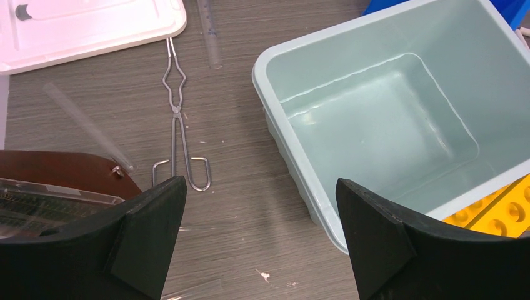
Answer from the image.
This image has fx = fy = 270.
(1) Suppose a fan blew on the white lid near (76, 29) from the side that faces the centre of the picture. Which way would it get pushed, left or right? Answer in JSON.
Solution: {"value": "left"}
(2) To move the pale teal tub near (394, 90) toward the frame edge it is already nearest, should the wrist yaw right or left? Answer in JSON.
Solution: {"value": "left"}
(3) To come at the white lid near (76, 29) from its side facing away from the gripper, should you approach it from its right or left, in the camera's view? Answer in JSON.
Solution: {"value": "left"}
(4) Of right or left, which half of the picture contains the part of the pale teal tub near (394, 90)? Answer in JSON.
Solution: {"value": "right"}
